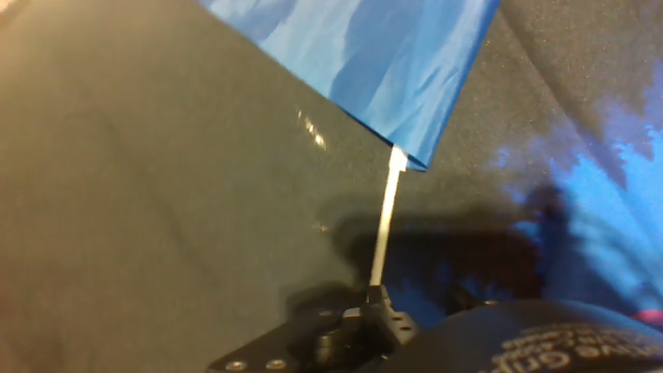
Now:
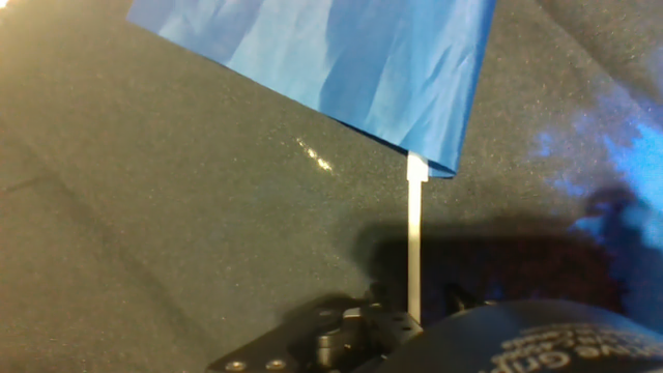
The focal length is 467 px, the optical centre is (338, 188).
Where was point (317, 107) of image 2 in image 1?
[328, 94]
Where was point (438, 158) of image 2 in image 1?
[416, 154]
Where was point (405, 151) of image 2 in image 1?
[391, 144]
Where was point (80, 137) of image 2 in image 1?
[129, 85]
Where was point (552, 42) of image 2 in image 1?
[524, 77]
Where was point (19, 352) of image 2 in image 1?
[50, 252]
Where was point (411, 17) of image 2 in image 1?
[415, 36]
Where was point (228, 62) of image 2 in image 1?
[262, 43]
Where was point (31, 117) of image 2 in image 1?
[91, 61]
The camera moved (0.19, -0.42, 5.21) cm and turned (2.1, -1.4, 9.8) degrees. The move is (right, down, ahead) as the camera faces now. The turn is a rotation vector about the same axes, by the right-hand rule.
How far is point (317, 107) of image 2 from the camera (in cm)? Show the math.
In image 1: (328, 94)
Lens distortion: small
Without the rotation = (328, 94) rotated by (-2.1, 1.4, -9.8) degrees = (325, 114)
Shift in x = 325 - 317 = 8 px, too small to triangulate
Estimated depth ≈ 22.5 cm
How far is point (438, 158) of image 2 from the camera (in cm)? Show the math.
In image 1: (416, 154)
Lens distortion: small
Without the rotation = (416, 154) rotated by (-2.1, 1.4, -9.8) degrees = (422, 157)
Shift in x = 422 - 438 = -16 px
Pixels from centre = 422 - 338 = 84 px
Depth = (focal length · move right - pixels from centre · move ahead) / shift = (467 · 0.19 - 84 · 5.21) / (-16) = (88.73 - 437.64) / (-16) = -348.91 / (-16) = 21.8 cm
